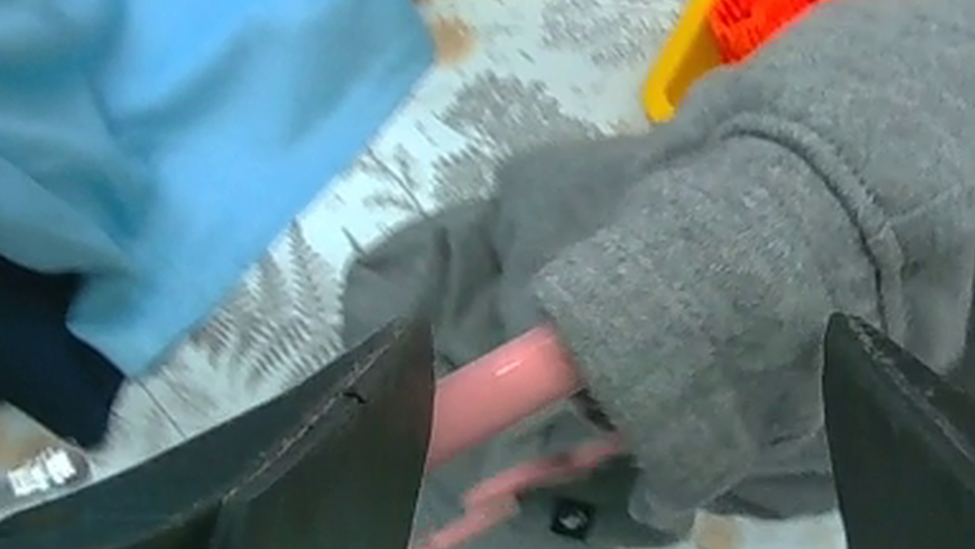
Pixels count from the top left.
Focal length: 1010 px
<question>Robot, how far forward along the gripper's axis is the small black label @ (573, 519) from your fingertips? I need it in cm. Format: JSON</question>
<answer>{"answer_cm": 9.8}</answer>
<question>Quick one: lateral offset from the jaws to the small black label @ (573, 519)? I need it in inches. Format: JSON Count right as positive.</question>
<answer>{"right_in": -1.1}</answer>
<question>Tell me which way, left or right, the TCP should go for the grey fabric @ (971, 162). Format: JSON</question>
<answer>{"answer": "right"}</answer>
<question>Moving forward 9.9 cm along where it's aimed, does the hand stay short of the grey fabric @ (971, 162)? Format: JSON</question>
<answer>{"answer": false}</answer>
